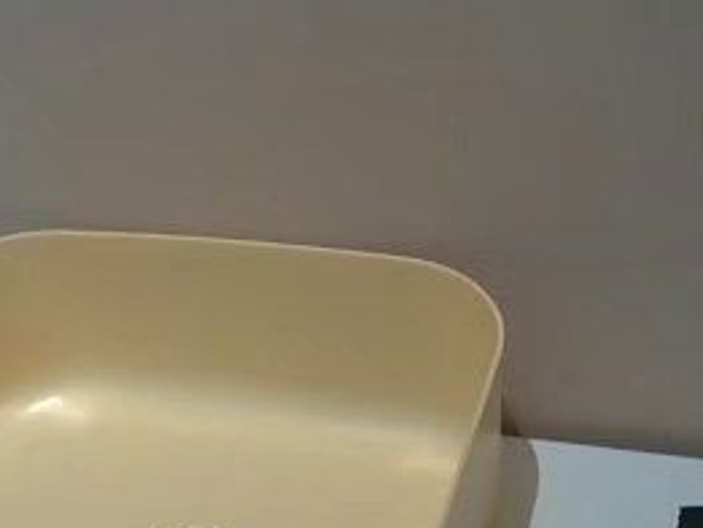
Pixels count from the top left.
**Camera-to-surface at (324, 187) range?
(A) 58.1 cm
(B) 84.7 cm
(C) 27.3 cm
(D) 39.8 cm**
(D) 39.8 cm

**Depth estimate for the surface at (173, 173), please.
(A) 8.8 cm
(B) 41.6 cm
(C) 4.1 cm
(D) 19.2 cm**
(B) 41.6 cm

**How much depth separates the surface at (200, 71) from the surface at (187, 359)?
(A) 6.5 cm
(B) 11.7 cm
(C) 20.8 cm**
(A) 6.5 cm

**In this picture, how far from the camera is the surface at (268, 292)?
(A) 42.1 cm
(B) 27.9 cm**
(A) 42.1 cm

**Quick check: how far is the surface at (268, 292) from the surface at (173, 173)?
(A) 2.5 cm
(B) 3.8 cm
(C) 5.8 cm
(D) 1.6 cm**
(C) 5.8 cm

